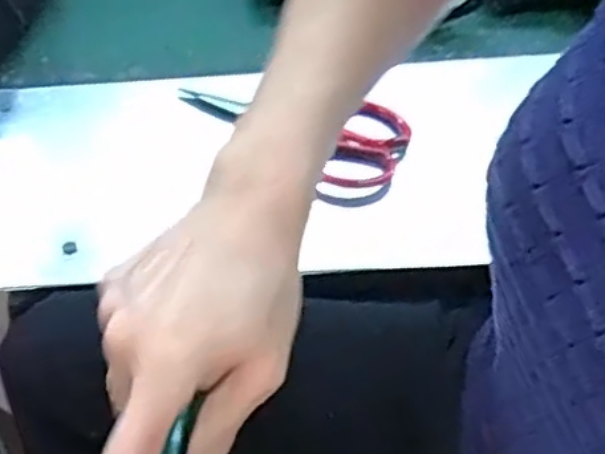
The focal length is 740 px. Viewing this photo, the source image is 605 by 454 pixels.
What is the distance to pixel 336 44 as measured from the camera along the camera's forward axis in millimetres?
330

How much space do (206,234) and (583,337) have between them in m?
0.142

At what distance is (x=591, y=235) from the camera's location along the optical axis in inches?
8.31

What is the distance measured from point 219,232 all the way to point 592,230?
0.136 meters

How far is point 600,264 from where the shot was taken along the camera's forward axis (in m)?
0.209

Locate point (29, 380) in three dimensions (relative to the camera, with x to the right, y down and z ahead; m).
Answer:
(-0.223, 0.125, 0.574)

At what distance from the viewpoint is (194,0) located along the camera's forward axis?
34.46 inches

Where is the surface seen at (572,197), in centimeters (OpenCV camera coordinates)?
(7.1, -0.7, 21.5)

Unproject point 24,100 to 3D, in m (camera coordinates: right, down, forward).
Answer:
(-0.259, -0.118, 0.668)

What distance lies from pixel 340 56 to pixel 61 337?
1.145 feet

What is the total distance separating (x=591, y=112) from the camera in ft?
0.699

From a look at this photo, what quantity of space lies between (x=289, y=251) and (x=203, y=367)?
56 mm

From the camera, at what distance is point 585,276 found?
0.212m

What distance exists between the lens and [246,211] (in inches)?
11.57

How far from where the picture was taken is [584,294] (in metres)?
0.213

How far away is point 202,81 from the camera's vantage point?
68.1cm
